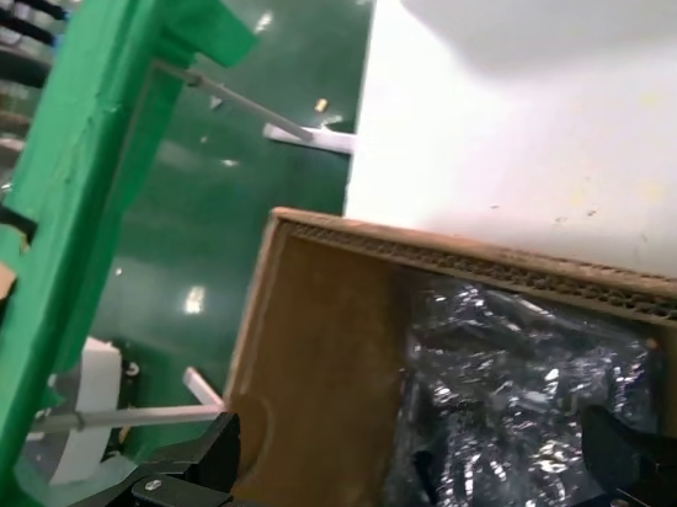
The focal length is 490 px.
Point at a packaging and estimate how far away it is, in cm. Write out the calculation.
Pixel: (522, 377)
Edge pixels: (401, 392), (659, 419)
Span in pixels = √((659 − 401)² + (419 − 392)²) = 259 px
Actual span ≈ 15.2 cm
Depth = focal length × actual span / span in pixels = 490 × 15.2 / 259 = 28.8 cm
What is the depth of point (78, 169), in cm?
93.9
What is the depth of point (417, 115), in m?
0.42
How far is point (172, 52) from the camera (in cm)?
118.1
